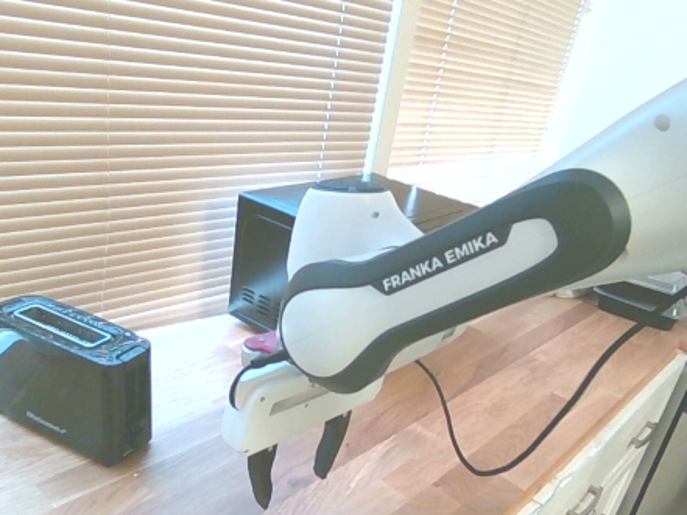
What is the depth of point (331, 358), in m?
0.436
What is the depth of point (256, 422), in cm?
57.3
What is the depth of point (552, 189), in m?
0.349
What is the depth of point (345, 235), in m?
0.527
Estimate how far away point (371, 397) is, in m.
0.697
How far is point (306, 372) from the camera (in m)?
0.457
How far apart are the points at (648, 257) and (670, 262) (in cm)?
1.7
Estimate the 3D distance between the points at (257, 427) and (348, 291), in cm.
21.1
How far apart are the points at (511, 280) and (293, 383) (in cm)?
27.7
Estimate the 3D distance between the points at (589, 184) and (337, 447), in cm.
44.8
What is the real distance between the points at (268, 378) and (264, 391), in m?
0.014
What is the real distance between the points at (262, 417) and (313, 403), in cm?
6.7
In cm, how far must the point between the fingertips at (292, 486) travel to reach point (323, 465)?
4.3
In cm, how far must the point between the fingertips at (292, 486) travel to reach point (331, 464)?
5.1
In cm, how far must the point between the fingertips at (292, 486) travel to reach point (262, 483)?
6.4
